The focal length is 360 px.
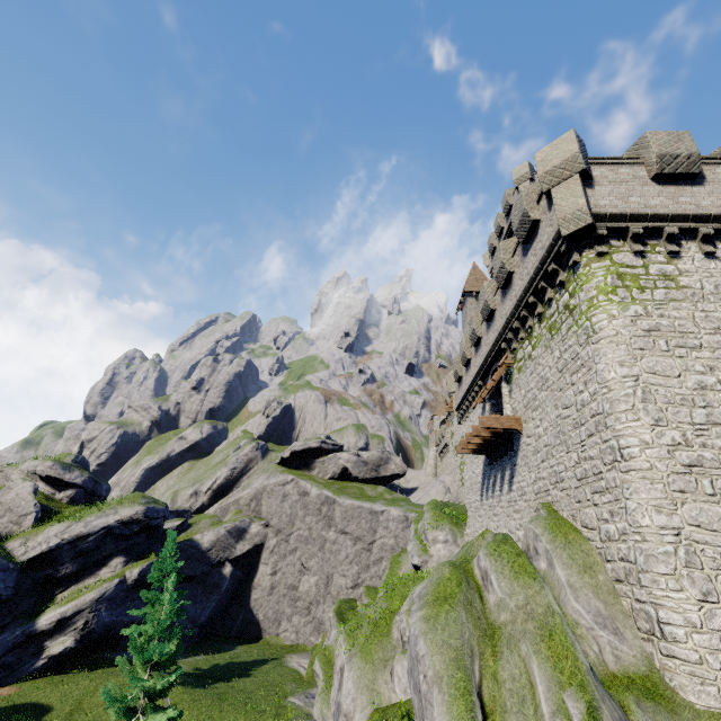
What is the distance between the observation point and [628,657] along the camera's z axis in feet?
25.5

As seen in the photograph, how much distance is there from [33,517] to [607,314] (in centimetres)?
4537

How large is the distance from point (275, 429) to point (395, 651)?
59.8 meters

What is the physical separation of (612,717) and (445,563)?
470cm

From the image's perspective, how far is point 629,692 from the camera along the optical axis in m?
6.89

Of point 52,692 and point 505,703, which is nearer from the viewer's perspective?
point 505,703

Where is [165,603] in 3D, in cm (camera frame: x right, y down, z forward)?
(-1037, 1288, 1912)

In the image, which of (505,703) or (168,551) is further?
(168,551)

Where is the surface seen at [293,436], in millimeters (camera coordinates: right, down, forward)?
(-14108, 16005, 75875)

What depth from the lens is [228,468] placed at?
57656 millimetres

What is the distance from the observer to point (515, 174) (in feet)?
97.7

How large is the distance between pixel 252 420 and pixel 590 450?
76.5 metres

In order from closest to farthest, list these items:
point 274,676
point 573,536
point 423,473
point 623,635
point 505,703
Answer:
point 505,703, point 623,635, point 573,536, point 274,676, point 423,473

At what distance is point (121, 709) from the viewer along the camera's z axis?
55.0 ft

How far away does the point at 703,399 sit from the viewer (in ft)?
29.6

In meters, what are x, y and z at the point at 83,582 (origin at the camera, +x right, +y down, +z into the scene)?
(-23.91, 19.24, 31.17)

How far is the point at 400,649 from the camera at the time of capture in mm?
17844

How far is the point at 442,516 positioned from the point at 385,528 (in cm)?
1350

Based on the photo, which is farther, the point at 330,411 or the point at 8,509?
the point at 330,411

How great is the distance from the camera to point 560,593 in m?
9.42

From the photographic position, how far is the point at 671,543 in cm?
780

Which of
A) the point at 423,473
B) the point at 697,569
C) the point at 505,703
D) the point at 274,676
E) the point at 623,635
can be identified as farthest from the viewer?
the point at 423,473

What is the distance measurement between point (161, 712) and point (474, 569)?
17783 millimetres
